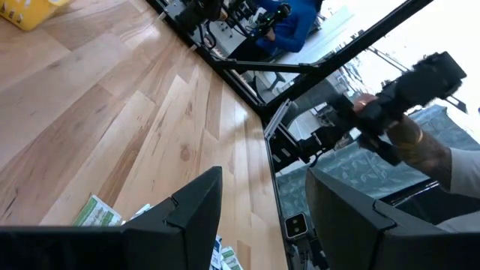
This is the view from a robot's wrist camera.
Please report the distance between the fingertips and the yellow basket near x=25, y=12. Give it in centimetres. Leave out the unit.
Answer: 31.7
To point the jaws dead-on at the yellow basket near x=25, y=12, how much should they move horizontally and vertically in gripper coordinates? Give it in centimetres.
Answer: left by 23.9, up by 9.3
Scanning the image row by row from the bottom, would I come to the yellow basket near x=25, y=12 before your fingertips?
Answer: no
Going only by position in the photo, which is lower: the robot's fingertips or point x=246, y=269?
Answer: point x=246, y=269
